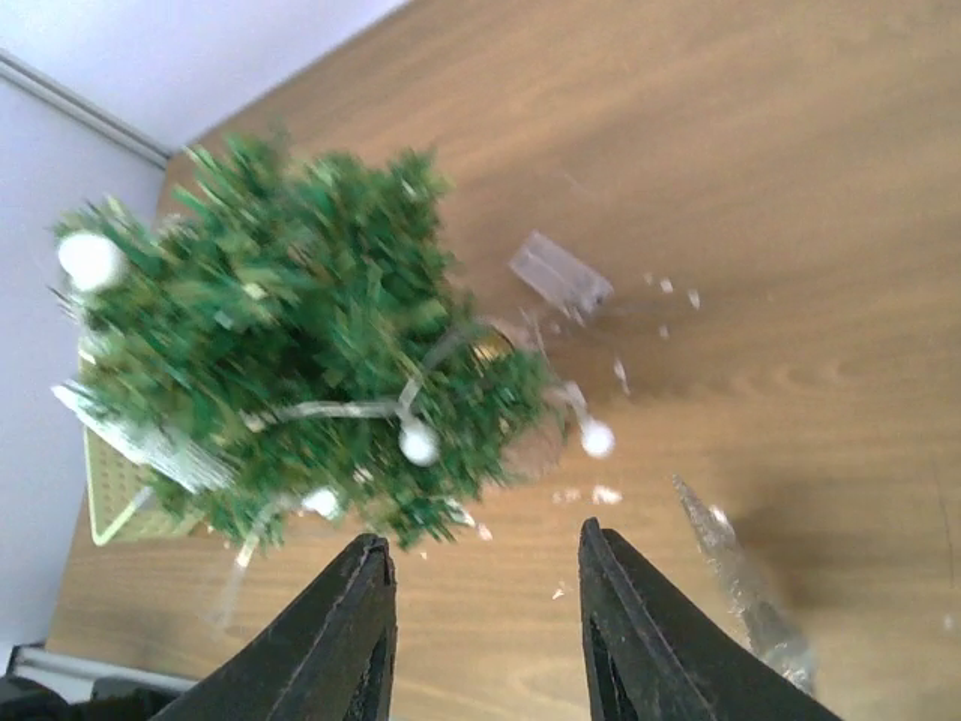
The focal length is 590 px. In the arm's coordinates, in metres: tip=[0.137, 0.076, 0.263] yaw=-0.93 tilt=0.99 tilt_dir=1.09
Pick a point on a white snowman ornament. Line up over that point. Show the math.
White snowman ornament: pixel (92, 259)
Where the gripper would land: (769, 589)
Error right in the picture: about -0.123 m
Error up in the picture: about 0.091 m
Picture right, in the arm's axes = (cos(yaw), sin(yaw)) = (cos(-0.93), sin(-0.93)) = (0.598, -0.802)
Picture up, in the arm's axes = (-sin(yaw), cos(yaw)) = (0.802, 0.598)
Move = error right * picture right + error up * picture up = -0.123 * (0.598, -0.802) + 0.091 * (0.802, 0.598) = (-0.001, 0.153) m
New position = tip + move = (0.137, 0.076) + (-0.001, 0.153) = (0.136, 0.229) m
Length of the move = sqrt((-0.001)^2 + 0.153^2) = 0.153 m
Lined up before the move (within 0.02 m)? 0.153 >= 0.02, so no
